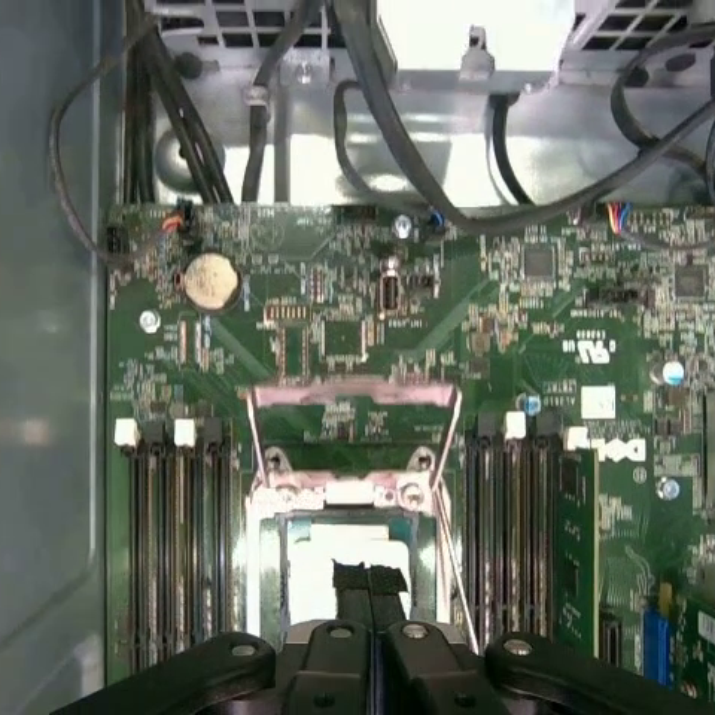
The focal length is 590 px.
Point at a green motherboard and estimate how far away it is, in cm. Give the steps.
Position in the image: (578, 338)
Opposite edges: (110, 443), (707, 447)
Span in pixels = sqrt((707 - 110)^2 + (447 - 443)^2) = 597 px
Real span: about 22.3 cm
Distance = focal length * real span / span in pixels = 590 * 22.3 / 597 = 22.0 cm
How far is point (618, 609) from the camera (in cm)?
22.4
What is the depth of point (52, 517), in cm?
18.6
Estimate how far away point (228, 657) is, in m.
0.10
